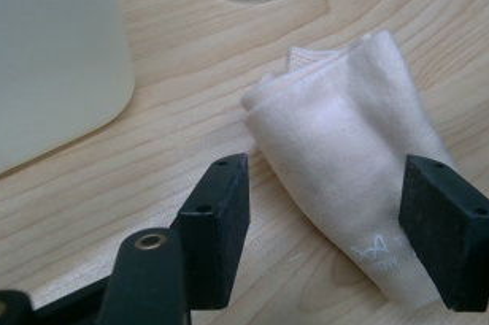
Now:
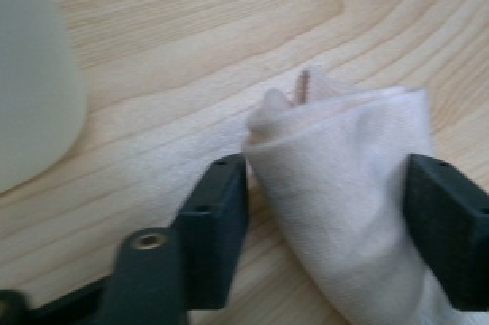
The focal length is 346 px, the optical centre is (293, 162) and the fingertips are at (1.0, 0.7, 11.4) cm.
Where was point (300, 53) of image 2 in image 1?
[294, 43]
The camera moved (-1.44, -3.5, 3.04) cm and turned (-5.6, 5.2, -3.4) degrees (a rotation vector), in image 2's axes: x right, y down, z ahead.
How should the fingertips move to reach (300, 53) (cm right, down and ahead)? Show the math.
Match in image 1: (294, 43)
Lens distortion: small
Without the rotation = (294, 43) rotated by (5.6, -5.2, 3.4) degrees = (270, 3)
Shift in y = 3 - 53 = -50 px
Pixels from centre = 3 - 162 = -159 px
Depth = (focal length × move down - pixels from centre × move ahead) / shift = (346 × (-3.5) - (-159) × 3.04) / (-50) = (-1211 - (-483.36)) / (-50) = -727.64 / (-50) = 14.6 cm
Right of the camera = (x - centre x) × depth / focal length = (300 - 293) × 14.6 / 346 = 0.3 cm
Down from the camera = (y - centre y) × depth / focal length = (53 - 162) × 14.6 / 346 = -4.6 cm
Offset = (right, down, depth) - fingertips = (0.3, -4.6, 14.6) - (1.0, 0.7, 11.4) = (-0.7, -5.3, 3.2) cm
Would the fingertips close on that exact spot? no
